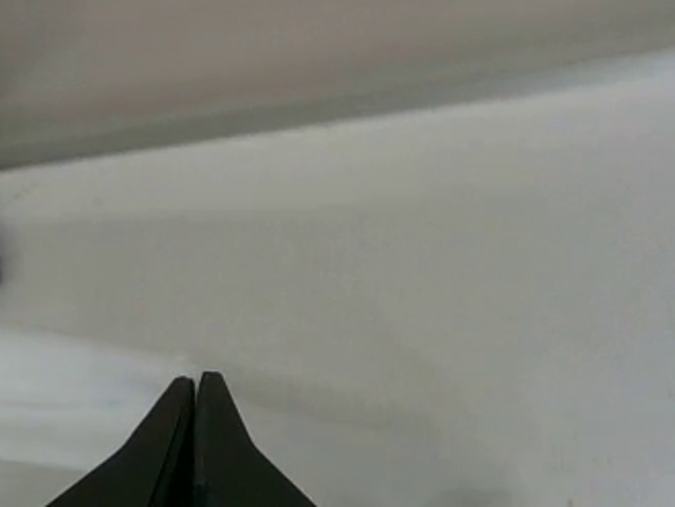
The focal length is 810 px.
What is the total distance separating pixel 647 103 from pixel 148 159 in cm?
37.7

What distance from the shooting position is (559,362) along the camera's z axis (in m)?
0.482

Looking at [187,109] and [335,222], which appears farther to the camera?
[187,109]

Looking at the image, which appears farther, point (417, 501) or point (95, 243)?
point (95, 243)

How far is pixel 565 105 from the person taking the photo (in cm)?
55.2

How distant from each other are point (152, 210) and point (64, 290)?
0.100 m

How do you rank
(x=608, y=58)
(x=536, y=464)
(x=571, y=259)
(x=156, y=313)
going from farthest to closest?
(x=156, y=313) > (x=608, y=58) > (x=571, y=259) > (x=536, y=464)

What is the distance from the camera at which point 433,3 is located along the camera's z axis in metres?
0.542

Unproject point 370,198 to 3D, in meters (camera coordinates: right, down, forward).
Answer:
(0.021, -0.038, 0.576)

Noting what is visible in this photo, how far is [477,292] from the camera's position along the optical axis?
51.8cm

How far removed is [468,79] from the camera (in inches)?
23.18

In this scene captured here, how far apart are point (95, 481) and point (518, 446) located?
0.406 metres

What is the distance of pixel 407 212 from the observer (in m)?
0.560

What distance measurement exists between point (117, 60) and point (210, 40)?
0.292ft

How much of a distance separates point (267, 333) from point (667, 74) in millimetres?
302

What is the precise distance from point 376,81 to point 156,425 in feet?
1.722

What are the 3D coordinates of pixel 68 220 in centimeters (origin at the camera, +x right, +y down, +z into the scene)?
(-23.3, -2.9, 68.0)

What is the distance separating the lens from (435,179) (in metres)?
0.563

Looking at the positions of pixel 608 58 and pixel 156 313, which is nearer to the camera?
pixel 608 58

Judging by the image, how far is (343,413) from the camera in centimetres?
51.4

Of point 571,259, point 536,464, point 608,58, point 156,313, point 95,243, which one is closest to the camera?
point 536,464

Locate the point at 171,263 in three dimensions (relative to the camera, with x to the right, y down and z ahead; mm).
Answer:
(-129, 8, 617)

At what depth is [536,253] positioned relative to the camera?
1.691 ft
